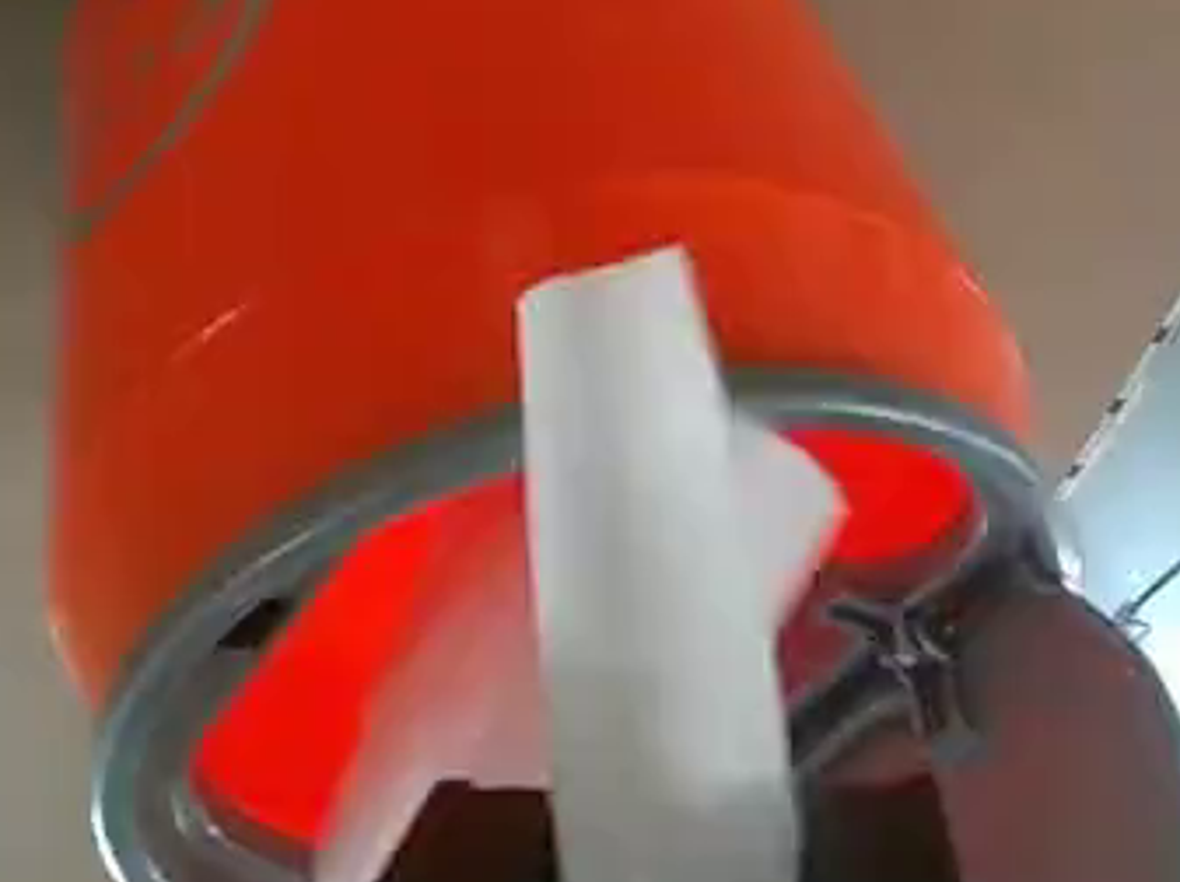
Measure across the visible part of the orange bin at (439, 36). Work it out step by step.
Real size ≈ 15.4 cm
Edge pixels: (54, 491), (830, 51)
Size in pixels = √((830 - 54)² + (491 - 51)²) = 892 px
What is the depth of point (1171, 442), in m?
1.983
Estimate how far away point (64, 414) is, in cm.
21.4
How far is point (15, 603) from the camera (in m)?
0.439
